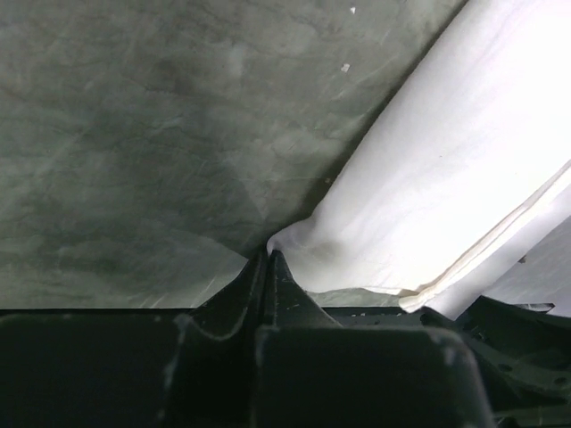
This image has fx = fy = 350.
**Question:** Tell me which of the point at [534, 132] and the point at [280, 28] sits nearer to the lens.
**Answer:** The point at [280, 28]

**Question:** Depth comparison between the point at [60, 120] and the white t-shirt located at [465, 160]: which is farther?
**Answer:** The white t-shirt located at [465, 160]

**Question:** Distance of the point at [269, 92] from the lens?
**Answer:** 9.9 cm

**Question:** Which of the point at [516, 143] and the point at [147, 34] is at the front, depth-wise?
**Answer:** The point at [147, 34]

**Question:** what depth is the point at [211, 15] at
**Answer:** 7.9 cm

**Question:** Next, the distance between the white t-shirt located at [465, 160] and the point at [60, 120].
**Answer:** 15.6 cm

